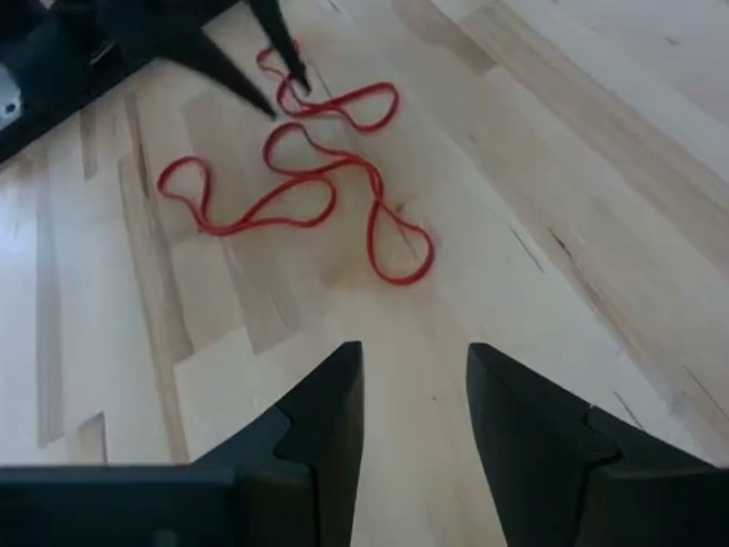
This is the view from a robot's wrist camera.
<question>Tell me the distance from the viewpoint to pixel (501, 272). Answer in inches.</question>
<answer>It's 8.0 in away.</answer>
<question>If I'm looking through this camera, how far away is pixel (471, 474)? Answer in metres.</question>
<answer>Approximately 0.172 m.</answer>
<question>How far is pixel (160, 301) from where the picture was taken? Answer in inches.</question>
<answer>Pixel (160, 301) sits about 10.6 in away.</answer>
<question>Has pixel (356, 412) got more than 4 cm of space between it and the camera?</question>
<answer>yes</answer>
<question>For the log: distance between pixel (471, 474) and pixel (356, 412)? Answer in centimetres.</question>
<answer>10.4 cm or so.</answer>
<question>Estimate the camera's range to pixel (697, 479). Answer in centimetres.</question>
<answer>Close to 4.1 cm.</answer>
